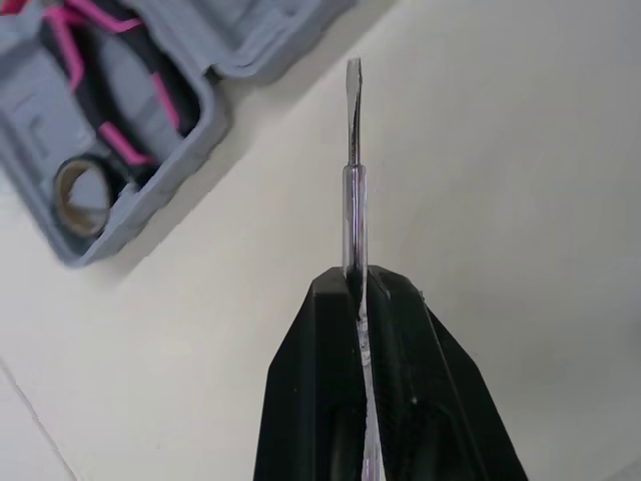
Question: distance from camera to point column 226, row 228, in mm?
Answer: I'd say 182 millimetres.

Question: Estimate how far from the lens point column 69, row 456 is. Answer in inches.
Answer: Roughly 9.2 inches from the viewpoint.

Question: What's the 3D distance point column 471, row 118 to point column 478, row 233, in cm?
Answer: About 4.3 centimetres apart.

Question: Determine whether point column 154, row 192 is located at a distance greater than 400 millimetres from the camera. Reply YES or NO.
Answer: NO

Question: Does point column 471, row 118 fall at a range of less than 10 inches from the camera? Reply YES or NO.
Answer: YES

